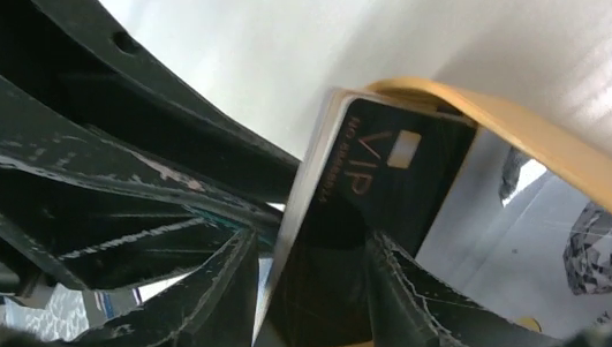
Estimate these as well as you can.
| the spot at pixel (155, 43) or the spot at pixel (175, 129) farther away | the spot at pixel (155, 43) |
| distance from camera to the spot at pixel (534, 12) | 14.6 cm |
| lens-to-spot at pixel (529, 60) distance | 14.7 cm |
| the spot at pixel (89, 138) depth estimate | 13.8 cm |
| measured depth of the spot at pixel (279, 93) | 24.3 cm |
| the spot at pixel (21, 8) observed depth | 14.3 cm |
| measured distance the spot at pixel (155, 43) to the spot at pixel (21, 8) | 22.2 cm |
| the spot at pixel (529, 60) / the spot at pixel (279, 93) distance | 12.5 cm |
